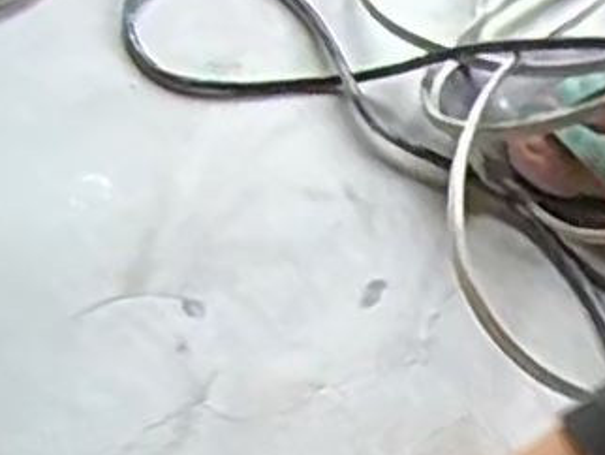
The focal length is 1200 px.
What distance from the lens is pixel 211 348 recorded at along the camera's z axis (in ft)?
1.838

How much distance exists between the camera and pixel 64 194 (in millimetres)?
622

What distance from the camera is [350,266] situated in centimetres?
58.8

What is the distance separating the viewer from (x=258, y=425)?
1.754 feet

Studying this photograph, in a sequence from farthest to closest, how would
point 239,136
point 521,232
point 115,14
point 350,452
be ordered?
point 115,14, point 239,136, point 521,232, point 350,452

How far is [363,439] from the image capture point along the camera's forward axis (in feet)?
1.735

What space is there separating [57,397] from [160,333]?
5.6 cm

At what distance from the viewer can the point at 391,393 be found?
21.36 inches

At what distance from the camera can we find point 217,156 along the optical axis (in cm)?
63.4

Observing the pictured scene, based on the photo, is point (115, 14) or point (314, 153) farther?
point (115, 14)

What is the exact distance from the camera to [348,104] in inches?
24.95

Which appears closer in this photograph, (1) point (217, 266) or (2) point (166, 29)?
(1) point (217, 266)

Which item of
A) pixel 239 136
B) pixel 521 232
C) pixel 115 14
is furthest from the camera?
pixel 115 14

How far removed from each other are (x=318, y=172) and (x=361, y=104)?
4.5 centimetres

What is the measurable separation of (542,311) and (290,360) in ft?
0.417

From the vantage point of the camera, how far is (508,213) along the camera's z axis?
581mm

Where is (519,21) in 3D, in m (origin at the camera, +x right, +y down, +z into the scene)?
(0.120, -0.114, 0.664)

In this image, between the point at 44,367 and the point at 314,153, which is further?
the point at 314,153

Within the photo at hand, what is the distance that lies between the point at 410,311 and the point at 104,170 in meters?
0.181

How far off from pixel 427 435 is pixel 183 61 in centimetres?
26.1

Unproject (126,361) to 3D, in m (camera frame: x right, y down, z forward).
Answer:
(-0.082, 0.062, 0.557)

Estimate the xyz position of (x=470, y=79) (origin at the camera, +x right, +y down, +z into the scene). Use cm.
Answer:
(8.5, -7.5, 60.6)
